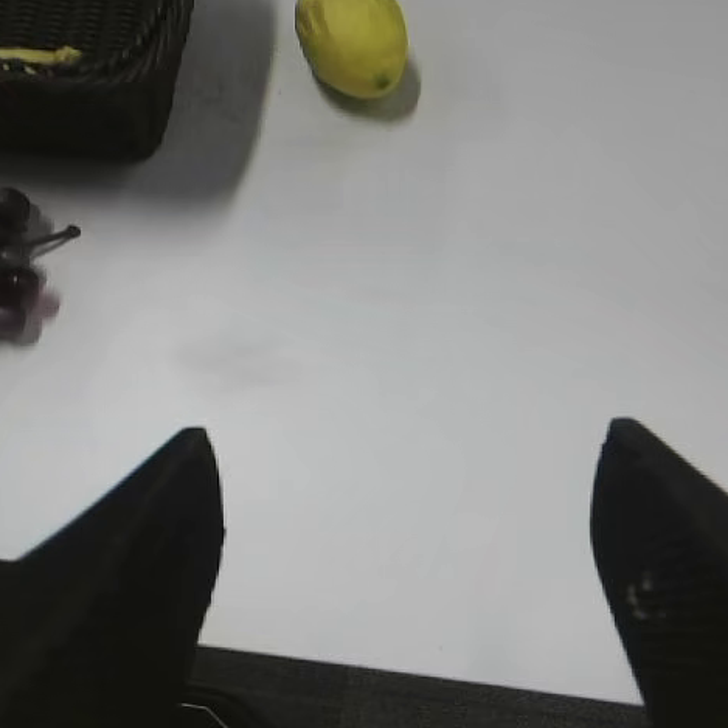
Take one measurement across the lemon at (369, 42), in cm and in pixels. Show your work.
True span ≈ 6.2 cm
Edges: (300, 42), (409, 42)
Apparent span = 409 - 300 = 109 px
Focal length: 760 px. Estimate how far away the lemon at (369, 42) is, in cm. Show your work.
Depth = focal length × true span / apparent span = 760 × 6.2 / 109 = 43.2 cm
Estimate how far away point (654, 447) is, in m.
0.108
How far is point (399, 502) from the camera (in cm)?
36.5
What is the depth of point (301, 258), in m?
0.415
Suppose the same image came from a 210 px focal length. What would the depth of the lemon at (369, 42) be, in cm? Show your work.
Depth = focal length × true span / apparent span = 210 × 6.2 / 109 = 11.9 cm
